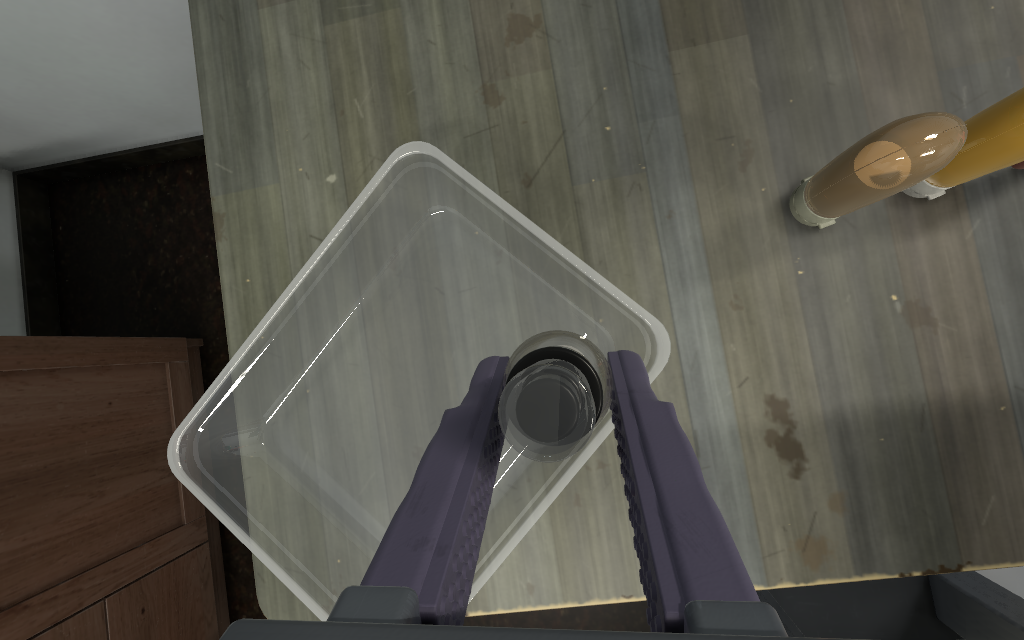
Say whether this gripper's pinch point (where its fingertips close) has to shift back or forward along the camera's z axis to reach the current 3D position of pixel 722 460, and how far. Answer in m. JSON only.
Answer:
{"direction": "forward", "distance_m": 0.131}

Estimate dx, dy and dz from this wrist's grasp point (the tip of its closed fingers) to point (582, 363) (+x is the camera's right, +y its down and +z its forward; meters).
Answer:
(0.001, -0.009, -0.049)

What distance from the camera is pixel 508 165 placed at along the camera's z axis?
32.3 cm

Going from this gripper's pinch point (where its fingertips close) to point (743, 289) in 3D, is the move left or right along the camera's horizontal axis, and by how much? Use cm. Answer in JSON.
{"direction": "right", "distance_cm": 13.3}

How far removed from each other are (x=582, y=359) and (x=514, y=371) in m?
0.02

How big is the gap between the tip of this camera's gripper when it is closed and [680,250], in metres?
0.18

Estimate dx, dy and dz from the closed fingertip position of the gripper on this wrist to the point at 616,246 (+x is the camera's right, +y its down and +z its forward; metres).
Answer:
(0.053, -0.069, 0.145)

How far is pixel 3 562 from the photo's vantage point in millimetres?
684

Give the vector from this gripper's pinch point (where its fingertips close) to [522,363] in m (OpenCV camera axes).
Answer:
(-0.014, -0.008, -0.046)

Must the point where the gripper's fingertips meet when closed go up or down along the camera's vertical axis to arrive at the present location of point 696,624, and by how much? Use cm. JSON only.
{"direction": "down", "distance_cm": 2.2}

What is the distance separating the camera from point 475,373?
154 mm

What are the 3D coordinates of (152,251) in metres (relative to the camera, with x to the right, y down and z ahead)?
(-0.904, -0.172, 1.169)

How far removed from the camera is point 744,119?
30.5 cm

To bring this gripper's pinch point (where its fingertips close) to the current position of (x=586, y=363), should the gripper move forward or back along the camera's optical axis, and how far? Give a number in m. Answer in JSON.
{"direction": "back", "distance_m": 0.049}

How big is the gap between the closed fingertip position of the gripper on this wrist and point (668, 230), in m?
0.18

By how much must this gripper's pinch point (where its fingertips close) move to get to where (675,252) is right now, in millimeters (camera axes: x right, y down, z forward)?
(91, -64, 140)

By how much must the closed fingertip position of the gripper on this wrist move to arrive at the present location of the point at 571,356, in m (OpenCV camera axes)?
(-0.002, -0.010, -0.048)

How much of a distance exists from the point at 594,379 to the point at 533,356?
16 millimetres

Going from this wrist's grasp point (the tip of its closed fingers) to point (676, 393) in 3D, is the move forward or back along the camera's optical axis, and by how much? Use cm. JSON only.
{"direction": "forward", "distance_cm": 13.6}
